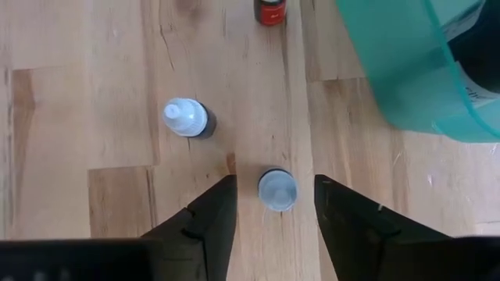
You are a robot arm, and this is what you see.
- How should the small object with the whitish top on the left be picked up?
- Grip it gently around its sides and lift it straight up.
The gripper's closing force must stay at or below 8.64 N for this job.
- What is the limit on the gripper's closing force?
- 8.64 N
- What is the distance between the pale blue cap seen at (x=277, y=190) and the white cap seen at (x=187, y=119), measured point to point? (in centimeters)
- About 4.8cm.
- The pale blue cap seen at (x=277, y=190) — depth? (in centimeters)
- About 10.5cm.
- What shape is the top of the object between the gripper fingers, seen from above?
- Round
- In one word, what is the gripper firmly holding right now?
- Nothing
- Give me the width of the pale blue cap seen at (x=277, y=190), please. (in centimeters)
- About 1.7cm.
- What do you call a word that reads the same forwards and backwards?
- A palindrome
